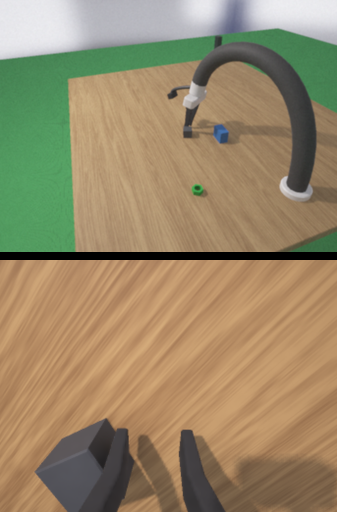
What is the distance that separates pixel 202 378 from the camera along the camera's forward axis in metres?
0.137

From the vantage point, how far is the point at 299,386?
137mm

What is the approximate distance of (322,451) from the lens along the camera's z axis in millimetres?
150

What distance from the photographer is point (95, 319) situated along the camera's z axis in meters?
0.128

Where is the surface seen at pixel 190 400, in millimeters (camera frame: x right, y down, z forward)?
(12, 9, 142)

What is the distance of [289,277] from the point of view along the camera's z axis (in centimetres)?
12.0

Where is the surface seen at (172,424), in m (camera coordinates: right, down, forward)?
(0.002, 0.024, 0.147)

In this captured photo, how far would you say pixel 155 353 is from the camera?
13.3 cm

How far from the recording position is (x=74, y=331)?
0.130m

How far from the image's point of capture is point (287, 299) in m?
0.123

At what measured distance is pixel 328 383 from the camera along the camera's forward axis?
0.446 feet

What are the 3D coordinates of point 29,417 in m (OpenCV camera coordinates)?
(-0.091, 0.020, 0.149)

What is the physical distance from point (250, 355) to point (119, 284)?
77 millimetres
